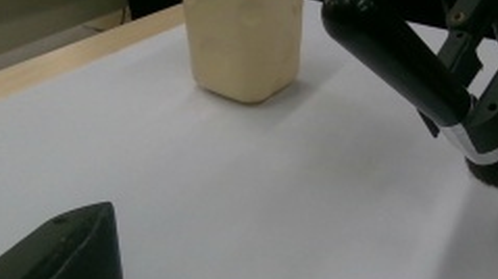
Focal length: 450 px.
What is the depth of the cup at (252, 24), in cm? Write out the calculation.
Real size ≈ 9.7 cm
Endpoints: (186, 24), (301, 24)
Apparent size = 301 − 186 = 115 px
Depth = focal length × real size / apparent size = 450 × 9.7 / 115 = 38.0 cm
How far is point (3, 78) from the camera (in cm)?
46.9
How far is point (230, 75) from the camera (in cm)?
38.2
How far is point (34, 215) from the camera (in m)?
0.287
